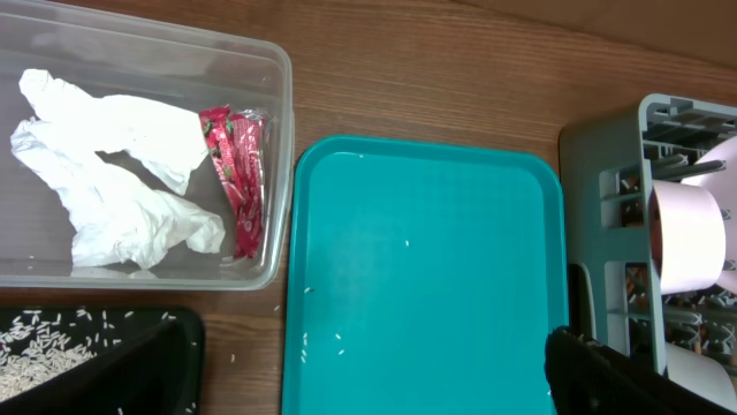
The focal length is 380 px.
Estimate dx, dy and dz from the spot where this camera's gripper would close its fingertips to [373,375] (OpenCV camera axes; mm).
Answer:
(5, 128, 267)

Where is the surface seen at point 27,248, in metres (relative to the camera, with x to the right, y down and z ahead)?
(-0.288, 0.034, 0.311)

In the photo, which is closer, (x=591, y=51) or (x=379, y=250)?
(x=379, y=250)

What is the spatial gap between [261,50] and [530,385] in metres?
0.42

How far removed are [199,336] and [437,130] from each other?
0.32 metres

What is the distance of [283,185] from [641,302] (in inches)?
13.46

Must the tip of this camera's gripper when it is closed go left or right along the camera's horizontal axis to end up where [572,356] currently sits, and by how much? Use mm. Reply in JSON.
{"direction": "right", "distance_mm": 47}

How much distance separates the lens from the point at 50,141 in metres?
0.28

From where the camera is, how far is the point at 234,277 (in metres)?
0.33

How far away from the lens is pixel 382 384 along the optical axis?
1.189 feet

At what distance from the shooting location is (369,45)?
0.42m

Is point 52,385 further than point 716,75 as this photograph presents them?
No

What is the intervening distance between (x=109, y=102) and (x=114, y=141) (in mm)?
39

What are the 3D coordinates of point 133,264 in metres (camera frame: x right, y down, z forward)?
(-0.196, 0.046, 0.308)

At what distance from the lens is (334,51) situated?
406 mm

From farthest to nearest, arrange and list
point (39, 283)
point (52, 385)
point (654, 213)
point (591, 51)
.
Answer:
point (591, 51) → point (654, 213) → point (39, 283) → point (52, 385)

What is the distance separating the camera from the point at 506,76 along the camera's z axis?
1.489ft

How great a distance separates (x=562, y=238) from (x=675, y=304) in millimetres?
181

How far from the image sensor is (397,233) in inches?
15.34

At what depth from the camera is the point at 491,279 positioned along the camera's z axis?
1.330ft

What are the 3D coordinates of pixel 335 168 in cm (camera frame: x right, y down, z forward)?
(-3.5, -4.0, 38.4)

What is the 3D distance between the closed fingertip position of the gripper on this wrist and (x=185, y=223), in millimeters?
251

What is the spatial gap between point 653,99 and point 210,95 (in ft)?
1.43

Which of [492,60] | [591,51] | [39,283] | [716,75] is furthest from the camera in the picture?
[716,75]

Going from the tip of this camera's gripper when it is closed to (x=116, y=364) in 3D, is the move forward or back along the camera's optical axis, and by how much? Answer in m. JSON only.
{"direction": "back", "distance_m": 0.026}

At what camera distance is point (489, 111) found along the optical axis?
17.36 inches

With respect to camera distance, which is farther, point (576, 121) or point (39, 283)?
point (576, 121)
